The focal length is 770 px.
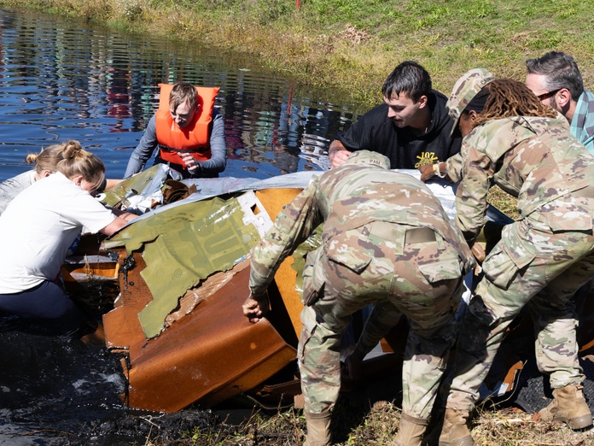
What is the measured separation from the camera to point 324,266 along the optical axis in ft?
12.0

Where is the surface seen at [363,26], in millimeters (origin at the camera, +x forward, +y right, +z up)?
(21055, 1833, 5355)

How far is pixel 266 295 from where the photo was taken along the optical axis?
14.4 ft

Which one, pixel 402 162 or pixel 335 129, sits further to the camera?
pixel 335 129

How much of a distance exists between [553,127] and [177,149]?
176 inches

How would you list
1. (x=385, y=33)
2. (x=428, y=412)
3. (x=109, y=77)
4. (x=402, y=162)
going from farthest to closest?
(x=385, y=33), (x=109, y=77), (x=402, y=162), (x=428, y=412)

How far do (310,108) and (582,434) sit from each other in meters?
11.5

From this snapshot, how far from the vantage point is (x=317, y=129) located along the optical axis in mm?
13726

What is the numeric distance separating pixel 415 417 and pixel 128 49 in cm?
1831

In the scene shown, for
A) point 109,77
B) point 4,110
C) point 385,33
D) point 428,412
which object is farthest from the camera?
point 385,33

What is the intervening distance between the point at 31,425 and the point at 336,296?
8.39 feet

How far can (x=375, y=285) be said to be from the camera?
3517mm

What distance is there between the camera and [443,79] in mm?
16652

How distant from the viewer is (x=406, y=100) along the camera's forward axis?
5277 mm

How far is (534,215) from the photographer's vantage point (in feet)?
13.2

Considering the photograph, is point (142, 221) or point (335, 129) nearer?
point (142, 221)

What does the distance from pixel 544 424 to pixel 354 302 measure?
1669 mm

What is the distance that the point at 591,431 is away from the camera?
4468 mm

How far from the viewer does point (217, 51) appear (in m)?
21.4

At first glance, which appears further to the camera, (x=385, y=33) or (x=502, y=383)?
(x=385, y=33)

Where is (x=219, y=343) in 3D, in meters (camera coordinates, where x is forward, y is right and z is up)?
(4.50, -0.45, -0.70)

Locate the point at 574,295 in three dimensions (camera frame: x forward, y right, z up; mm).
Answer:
(4825, 1746, -453)

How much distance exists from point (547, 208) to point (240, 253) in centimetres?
207
